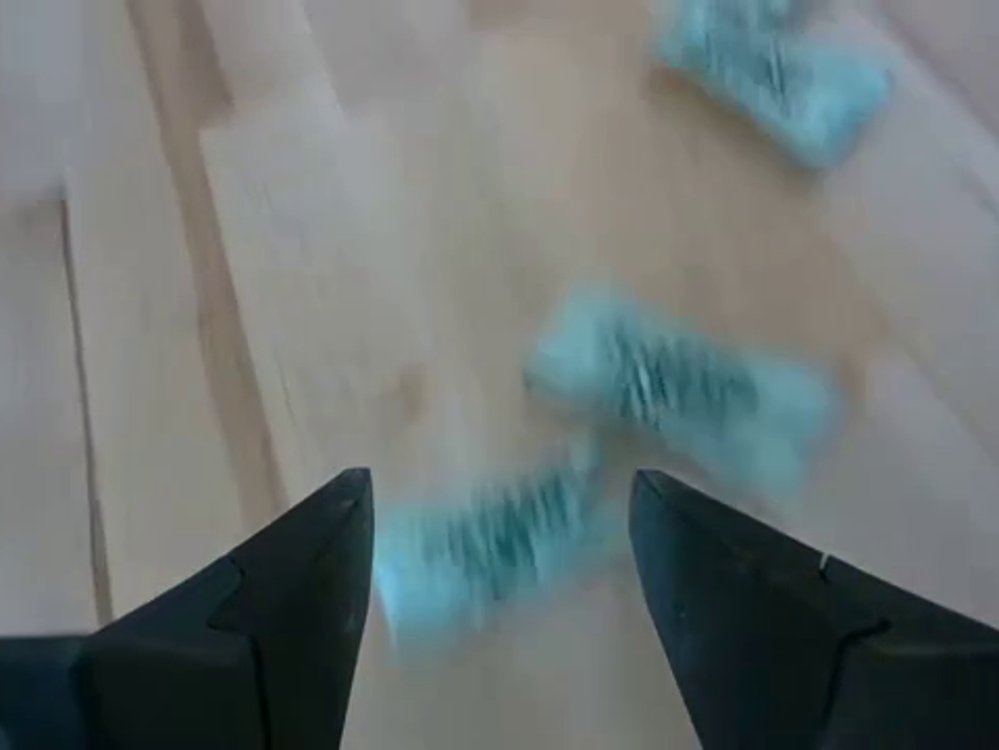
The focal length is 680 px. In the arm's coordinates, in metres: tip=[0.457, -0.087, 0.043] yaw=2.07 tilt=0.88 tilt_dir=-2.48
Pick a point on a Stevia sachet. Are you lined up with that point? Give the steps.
Stevia sachet: at (492, 546)
Where the gripper would land if lowered vertically: (516, 531)
Error right in the picture ≈ -0.005 m
Error up in the picture ≈ -0.002 m
Picture right, in the arm's axes = (cos(yaw), sin(yaw)) = (cos(2.07), sin(2.07)) = (-0.479, 0.878)
Picture up, in the arm's axes = (-sin(yaw), cos(yaw)) = (-0.878, -0.479)
Move = error right × picture right + error up × picture up = -0.005 × (-0.479, 0.878) + (-0.002) × (-0.878, -0.479) = (0.004, -0.003) m
New position = tip + move = (0.457, -0.087) + (0.004, -0.003) = (0.461, -0.090) m
Length of the move = √(0.004² + (-0.003)²) = 0.005 m
Lined up (within 0.02 m)? 0.005 < 0.02, so yes
